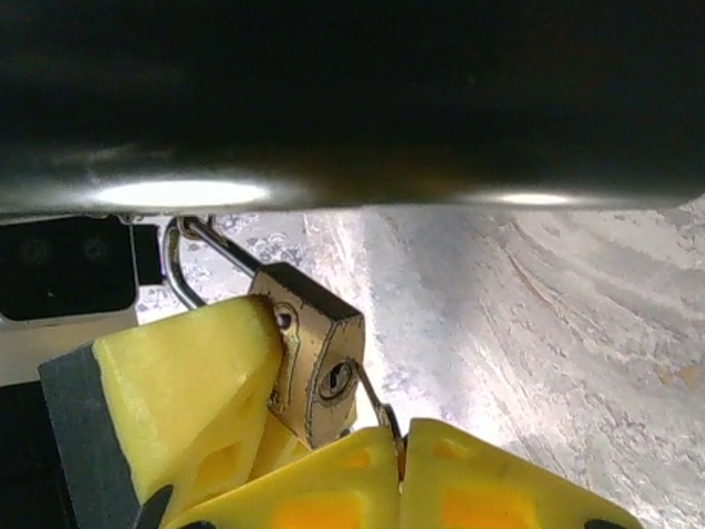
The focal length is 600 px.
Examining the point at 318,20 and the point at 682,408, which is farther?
the point at 682,408

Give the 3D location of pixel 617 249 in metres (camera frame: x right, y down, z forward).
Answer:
(0.059, -0.003, 0.129)

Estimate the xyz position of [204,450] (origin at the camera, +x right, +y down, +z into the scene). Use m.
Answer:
(-0.028, 0.035, 0.118)

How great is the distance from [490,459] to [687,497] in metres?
0.07

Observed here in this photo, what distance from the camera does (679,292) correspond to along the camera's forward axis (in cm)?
11.2

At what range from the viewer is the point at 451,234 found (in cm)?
22.9

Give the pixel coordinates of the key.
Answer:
(378, 410)

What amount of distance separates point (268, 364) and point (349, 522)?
5.0 centimetres

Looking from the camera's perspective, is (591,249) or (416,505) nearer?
(416,505)

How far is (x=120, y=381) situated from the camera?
0.12 meters

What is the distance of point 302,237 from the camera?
705mm

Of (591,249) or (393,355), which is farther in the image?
(393,355)

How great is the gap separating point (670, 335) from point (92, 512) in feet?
0.41

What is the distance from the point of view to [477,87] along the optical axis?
0.05 meters

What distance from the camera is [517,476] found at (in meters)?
0.07

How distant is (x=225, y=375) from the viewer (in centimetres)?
11.7

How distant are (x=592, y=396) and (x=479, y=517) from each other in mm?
90

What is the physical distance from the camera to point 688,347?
0.370ft
